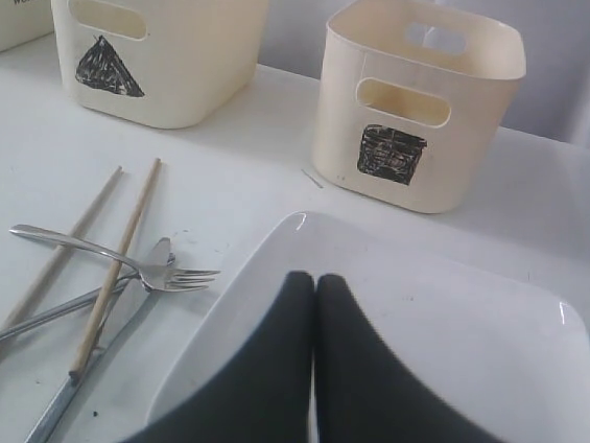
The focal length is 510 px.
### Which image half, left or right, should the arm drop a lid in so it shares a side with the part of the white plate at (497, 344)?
right

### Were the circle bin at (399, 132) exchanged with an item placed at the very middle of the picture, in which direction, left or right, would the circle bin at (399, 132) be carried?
left

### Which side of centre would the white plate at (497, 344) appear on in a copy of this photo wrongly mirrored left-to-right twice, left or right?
right

